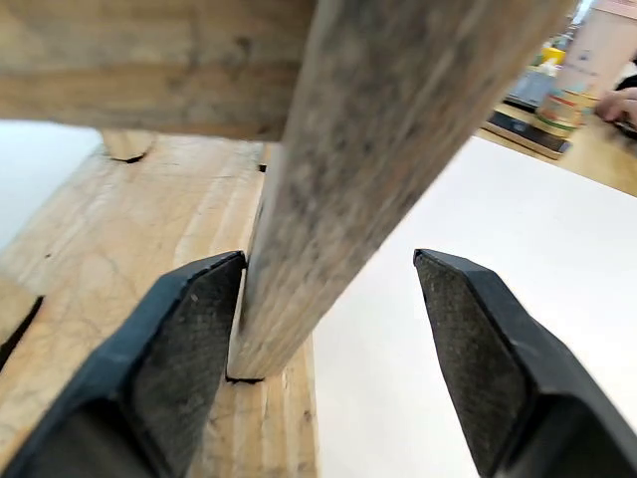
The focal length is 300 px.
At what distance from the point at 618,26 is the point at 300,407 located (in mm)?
551

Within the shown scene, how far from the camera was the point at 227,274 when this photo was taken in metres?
0.085

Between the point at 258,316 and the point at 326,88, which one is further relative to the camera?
the point at 258,316

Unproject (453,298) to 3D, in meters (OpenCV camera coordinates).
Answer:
(0.032, 0.012, 0.075)

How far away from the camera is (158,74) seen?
0.154 ft

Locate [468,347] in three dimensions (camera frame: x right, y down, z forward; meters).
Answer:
(0.032, 0.021, 0.067)

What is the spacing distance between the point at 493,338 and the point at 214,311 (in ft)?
0.208

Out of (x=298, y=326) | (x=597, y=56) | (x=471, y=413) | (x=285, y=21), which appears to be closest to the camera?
(x=285, y=21)

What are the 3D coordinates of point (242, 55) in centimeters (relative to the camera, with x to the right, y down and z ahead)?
(-1.2, -2.9, 4.6)

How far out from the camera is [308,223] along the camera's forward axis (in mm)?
62

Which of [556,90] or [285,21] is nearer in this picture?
[285,21]

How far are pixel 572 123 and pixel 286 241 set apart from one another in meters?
0.548

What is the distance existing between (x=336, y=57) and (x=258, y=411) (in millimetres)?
116

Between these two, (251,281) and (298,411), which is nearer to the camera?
(251,281)

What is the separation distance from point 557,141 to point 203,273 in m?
0.559

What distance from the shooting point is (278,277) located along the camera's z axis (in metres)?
0.074

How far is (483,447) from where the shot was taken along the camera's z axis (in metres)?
0.063

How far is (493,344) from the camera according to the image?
0.058m

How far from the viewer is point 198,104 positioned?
1.99 inches

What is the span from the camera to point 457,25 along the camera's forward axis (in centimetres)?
4.1

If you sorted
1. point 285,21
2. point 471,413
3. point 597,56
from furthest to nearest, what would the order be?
point 597,56
point 471,413
point 285,21

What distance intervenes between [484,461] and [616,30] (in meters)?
0.537

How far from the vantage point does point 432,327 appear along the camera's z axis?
89 mm
